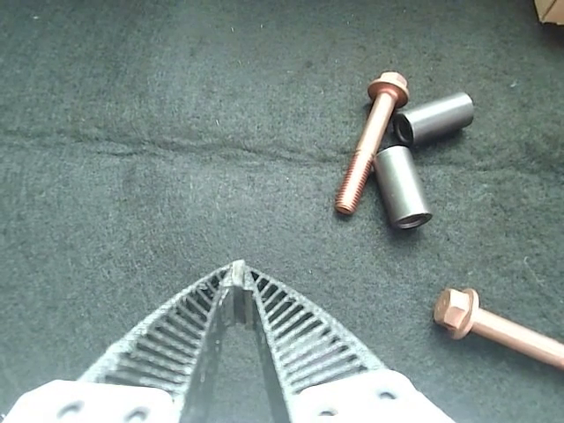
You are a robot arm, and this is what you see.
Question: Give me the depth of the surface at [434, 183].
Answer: Around 18.2 centimeters

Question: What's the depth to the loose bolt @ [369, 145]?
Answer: Around 17.8 centimeters

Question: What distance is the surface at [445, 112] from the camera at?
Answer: Around 17.9 centimeters

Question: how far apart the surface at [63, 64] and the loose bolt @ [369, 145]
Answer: Around 15.8 centimeters

